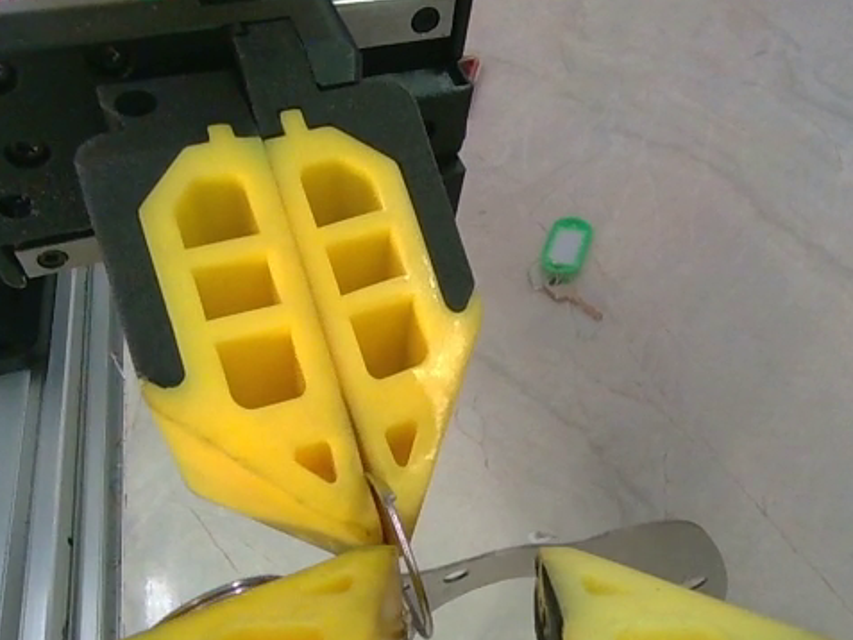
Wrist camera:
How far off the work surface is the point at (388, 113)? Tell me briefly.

Measured up from the work surface, the point at (388, 113) is at 8.2 inches.

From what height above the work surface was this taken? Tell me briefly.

The lens's height over the work surface is 10.7 inches.

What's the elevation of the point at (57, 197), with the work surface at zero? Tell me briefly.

The point at (57, 197) is 7.7 inches above the work surface.

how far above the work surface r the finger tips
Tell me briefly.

To bring its tips level with the work surface, the hand must descend 7.1 inches.

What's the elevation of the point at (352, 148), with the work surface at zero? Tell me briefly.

Relative to the work surface, the height of the point at (352, 148) is 8.1 inches.

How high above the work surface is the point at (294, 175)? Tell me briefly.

The point at (294, 175) is 8.2 inches above the work surface.

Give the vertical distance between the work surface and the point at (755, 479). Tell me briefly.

Relative to the work surface, the height of the point at (755, 479) is 0.0 inches.

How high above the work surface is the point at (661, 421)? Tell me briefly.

Relative to the work surface, the height of the point at (661, 421) is 0.0 inches.

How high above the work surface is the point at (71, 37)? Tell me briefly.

Relative to the work surface, the height of the point at (71, 37) is 8.7 inches.

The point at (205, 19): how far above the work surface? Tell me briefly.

Relative to the work surface, the height of the point at (205, 19) is 8.6 inches.

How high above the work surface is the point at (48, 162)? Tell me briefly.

Measured up from the work surface, the point at (48, 162) is at 8.0 inches.

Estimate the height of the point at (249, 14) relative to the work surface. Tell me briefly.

The point at (249, 14) is 8.6 inches above the work surface.

